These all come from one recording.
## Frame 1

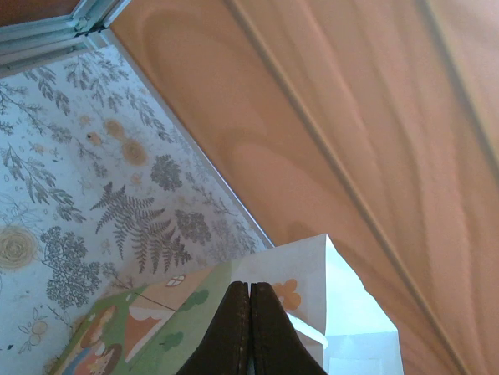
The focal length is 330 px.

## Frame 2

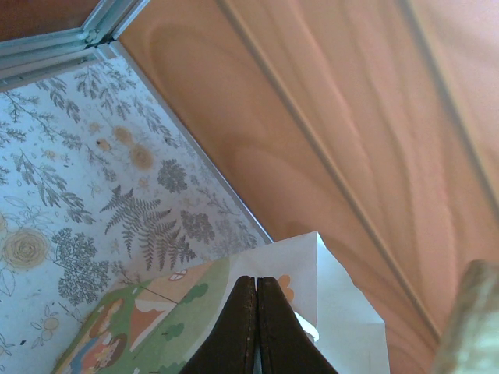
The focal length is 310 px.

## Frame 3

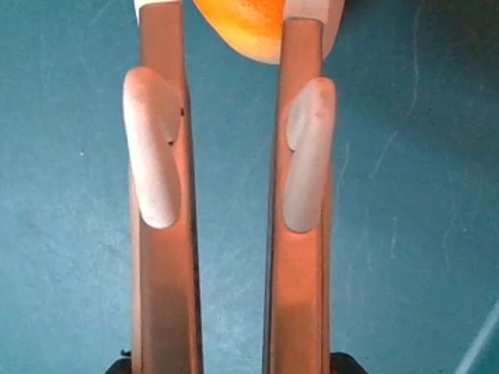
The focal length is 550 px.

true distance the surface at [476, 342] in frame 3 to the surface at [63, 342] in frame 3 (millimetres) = 149
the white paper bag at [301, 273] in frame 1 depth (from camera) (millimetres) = 192
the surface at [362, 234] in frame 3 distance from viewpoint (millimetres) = 181
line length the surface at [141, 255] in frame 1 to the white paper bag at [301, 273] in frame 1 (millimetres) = 271
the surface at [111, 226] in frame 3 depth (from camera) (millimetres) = 190
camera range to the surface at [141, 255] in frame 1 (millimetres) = 404
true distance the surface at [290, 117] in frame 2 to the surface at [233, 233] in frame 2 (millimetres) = 228
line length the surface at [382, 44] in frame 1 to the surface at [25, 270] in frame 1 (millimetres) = 489
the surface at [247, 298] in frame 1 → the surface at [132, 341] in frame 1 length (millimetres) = 198
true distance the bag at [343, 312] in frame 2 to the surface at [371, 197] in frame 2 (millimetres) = 371
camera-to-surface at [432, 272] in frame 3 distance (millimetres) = 181
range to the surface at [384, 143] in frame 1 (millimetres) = 506
